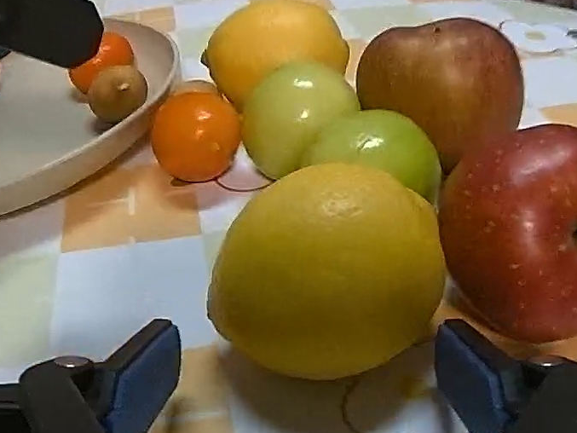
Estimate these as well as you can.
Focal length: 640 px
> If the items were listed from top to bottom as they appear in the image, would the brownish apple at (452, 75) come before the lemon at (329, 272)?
yes
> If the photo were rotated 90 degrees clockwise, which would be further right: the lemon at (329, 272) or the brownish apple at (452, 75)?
the brownish apple
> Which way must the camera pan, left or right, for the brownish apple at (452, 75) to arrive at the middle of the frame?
right
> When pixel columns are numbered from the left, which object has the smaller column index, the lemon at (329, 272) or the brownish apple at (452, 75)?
the lemon
